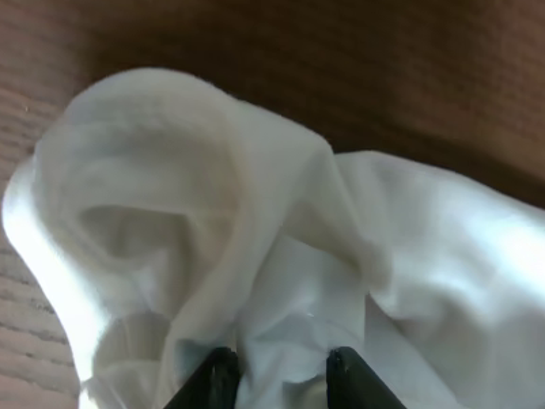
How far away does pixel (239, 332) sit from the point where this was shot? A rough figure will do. 101 mm
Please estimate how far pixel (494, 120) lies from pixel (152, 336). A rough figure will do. 99 mm
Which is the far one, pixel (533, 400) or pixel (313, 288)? Pixel (533, 400)
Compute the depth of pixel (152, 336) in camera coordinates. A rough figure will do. 105 mm
